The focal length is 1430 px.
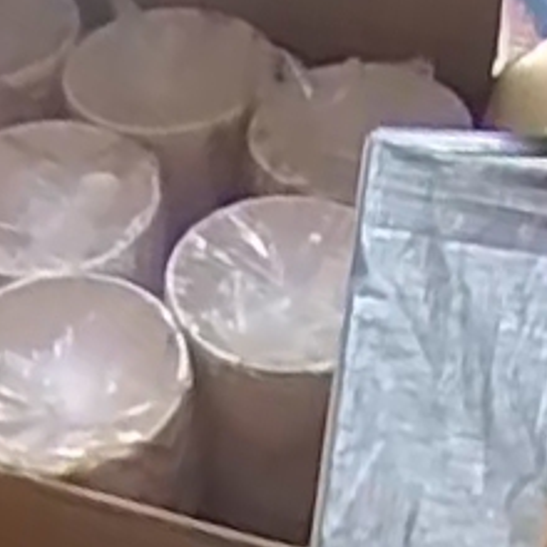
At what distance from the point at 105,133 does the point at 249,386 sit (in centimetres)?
23.6

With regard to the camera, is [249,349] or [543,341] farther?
[249,349]

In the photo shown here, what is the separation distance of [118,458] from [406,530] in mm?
289

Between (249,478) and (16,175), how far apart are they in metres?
0.278

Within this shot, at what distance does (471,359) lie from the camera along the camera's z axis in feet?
2.086

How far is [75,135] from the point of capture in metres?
1.022

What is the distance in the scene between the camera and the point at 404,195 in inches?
27.32

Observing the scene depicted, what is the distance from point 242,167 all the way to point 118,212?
3.93 inches

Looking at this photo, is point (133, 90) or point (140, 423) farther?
point (133, 90)

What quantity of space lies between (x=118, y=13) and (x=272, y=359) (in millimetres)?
317

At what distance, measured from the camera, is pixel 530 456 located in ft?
2.026

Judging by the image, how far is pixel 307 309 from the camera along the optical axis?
904 mm

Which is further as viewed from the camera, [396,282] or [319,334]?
[319,334]

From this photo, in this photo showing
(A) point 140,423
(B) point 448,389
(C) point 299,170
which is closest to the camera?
(B) point 448,389

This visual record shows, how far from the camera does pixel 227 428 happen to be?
2.948 feet

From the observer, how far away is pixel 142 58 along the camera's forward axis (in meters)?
1.021

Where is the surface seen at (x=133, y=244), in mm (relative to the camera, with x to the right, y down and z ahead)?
(-93, -19, 949)

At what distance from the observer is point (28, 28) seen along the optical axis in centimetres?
108.1

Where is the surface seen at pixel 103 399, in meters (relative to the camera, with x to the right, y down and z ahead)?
(-0.101, 0.075, 0.851)

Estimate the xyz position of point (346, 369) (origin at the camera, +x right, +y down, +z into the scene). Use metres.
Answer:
(0.032, 0.042, 0.636)

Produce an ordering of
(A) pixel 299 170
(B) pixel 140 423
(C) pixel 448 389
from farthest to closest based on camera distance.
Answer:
(A) pixel 299 170 > (B) pixel 140 423 > (C) pixel 448 389

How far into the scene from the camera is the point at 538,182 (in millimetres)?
705

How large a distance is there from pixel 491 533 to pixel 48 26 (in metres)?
0.625
